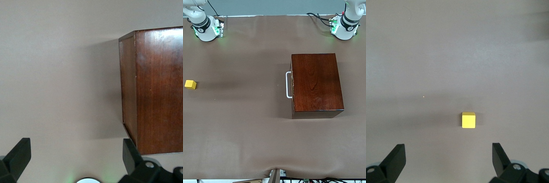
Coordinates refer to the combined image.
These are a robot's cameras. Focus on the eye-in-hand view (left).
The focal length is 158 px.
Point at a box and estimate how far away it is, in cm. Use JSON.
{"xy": [174, 89], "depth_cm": 40.7}
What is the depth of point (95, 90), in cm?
62.9
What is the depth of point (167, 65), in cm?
39.5
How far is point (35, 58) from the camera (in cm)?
60.8
